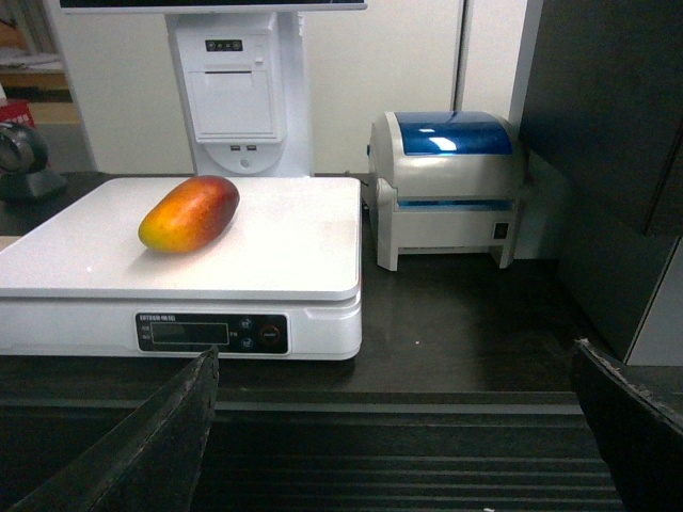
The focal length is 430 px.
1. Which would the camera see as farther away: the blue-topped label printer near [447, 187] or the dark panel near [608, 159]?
The blue-topped label printer is deeper.
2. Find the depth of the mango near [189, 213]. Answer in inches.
15.2 in or so.
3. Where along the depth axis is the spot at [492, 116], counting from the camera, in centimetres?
I'd estimate 54.0 cm.
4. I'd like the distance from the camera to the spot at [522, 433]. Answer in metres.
About 0.403 m.
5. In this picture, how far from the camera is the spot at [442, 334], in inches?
Maybe 17.5 in.
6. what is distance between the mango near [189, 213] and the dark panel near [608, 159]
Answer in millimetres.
About 342 mm apart.
